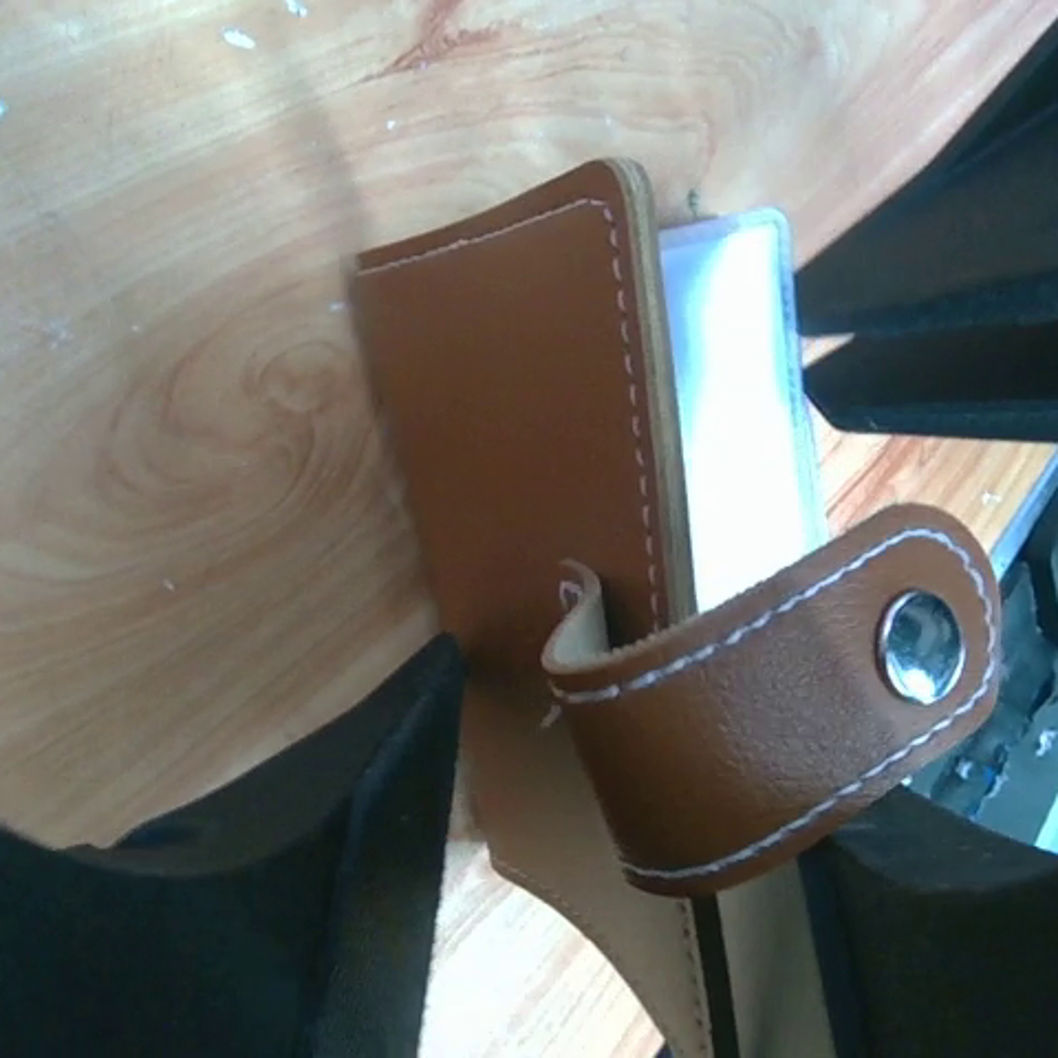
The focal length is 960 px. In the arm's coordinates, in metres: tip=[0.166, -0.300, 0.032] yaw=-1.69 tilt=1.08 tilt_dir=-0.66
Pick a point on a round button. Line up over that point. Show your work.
Round button: pixel (922, 638)
Going straight down, the gripper lands at: (480, 640)
Offset right in the image: about -0.027 m (measured parallel to the ground, though from here the point appears right of the landing spot)
Offset up in the image: about 0.012 m
Image right, in the arm's axes = (cos(yaw), sin(yaw)) = (cos(-1.69), sin(-1.69)) = (-0.119, -0.993)
Image up, in the arm's axes = (-sin(yaw), cos(yaw)) = (0.993, -0.119)
Move = offset right * image right + offset up * image up = -0.027 * (-0.119, -0.993) + 0.012 * (0.993, -0.119) = (0.015, 0.025) m
Target = tip + move = (0.166, -0.300) + (0.015, 0.025) = (0.181, -0.275) m
Distance to move = sqrt(0.015^2 + 0.025^2) = 0.029 m
Lined up before moving (within 0.02 m)? 0.029 >= 0.02, so no
